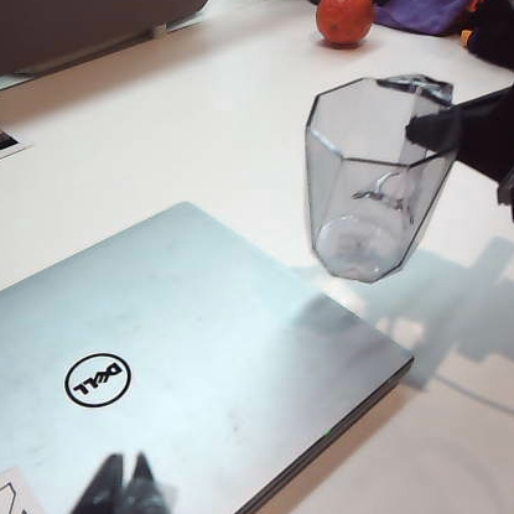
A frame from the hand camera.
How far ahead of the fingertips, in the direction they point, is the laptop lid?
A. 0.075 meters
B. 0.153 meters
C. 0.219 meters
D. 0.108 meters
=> C
